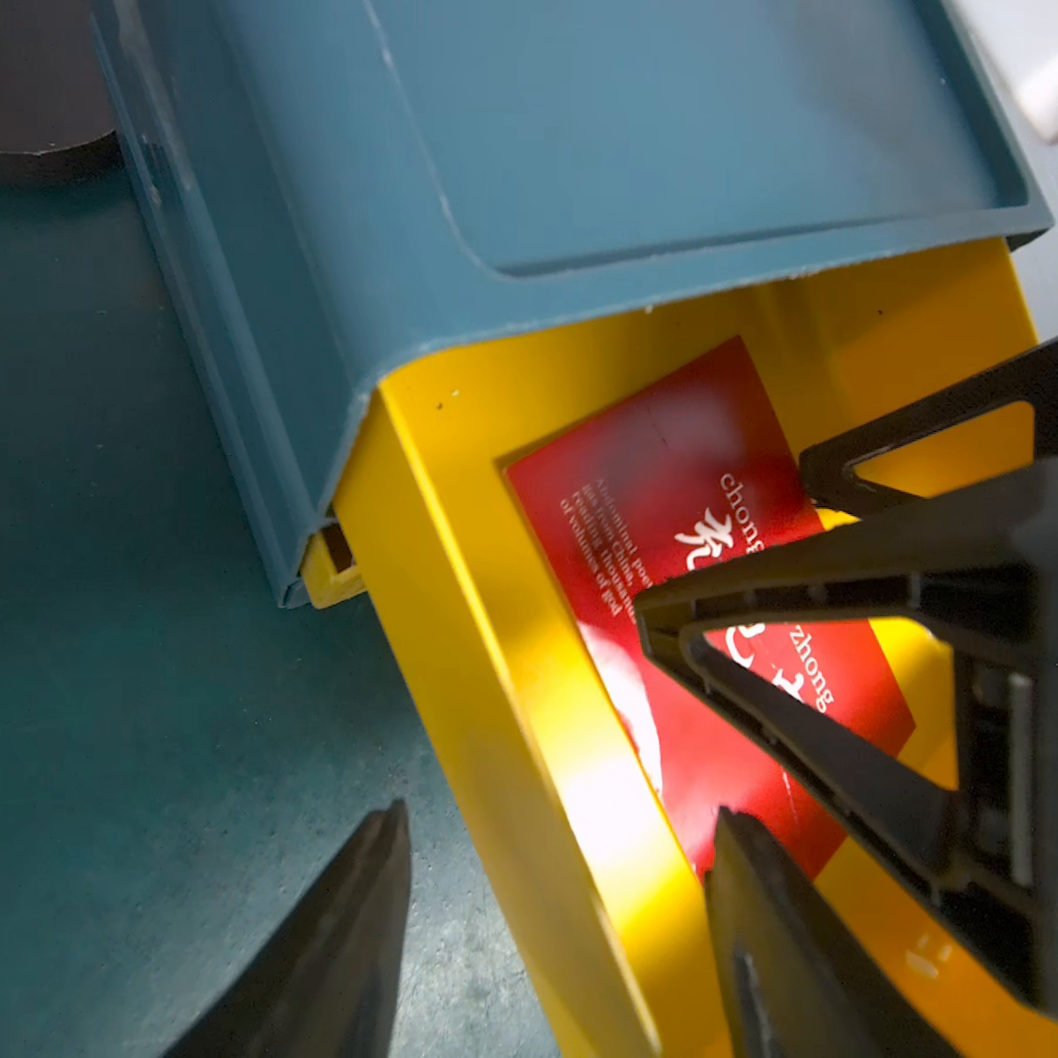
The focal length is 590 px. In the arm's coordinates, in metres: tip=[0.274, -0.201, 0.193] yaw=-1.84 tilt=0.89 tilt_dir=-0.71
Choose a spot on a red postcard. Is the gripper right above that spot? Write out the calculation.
Red postcard: pixel (664, 490)
Where the gripper would land: (366, 767)
Offset right in the picture ≈ 0.053 m
Offset up in the picture ≈ 0.079 m
Picture right, in the arm's axes = (cos(yaw), sin(yaw)) = (cos(-1.84), sin(-1.84)) = (-0.266, -0.964)
Picture up, in the arm's axes = (-sin(yaw), cos(yaw)) = (0.964, -0.266)
Move = offset right × picture right + offset up × picture up = 0.053 × (-0.266, -0.964) + 0.079 × (0.964, -0.266) = (0.062, -0.072) m
Goal = tip + move = (0.274, -0.201) + (0.062, -0.072) = (0.336, -0.273) m
Distance to move = √(0.062² + (-0.072)²) = 0.095 m
Lined up (within 0.02 m)? 0.095 ≥ 0.02, so no
